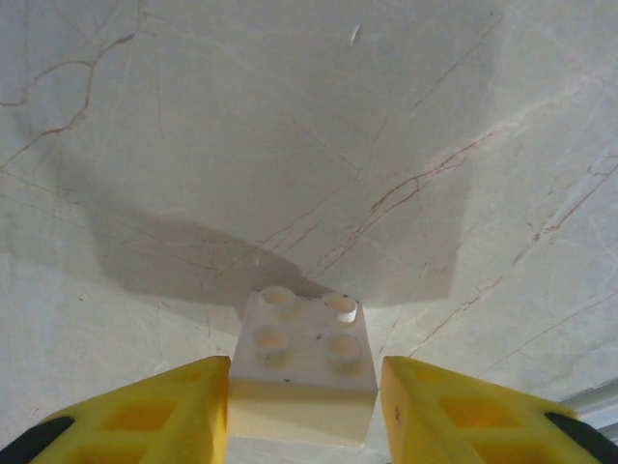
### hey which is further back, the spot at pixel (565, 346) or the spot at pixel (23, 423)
The spot at pixel (23, 423)

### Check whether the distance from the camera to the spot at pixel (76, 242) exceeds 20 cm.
No

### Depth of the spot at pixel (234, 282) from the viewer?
Approximately 10.5 cm

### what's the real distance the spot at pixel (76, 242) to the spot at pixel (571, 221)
Approximately 12.9 cm

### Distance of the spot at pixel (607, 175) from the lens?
Approximately 8.9 cm

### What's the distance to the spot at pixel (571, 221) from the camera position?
Approximately 9.5 cm

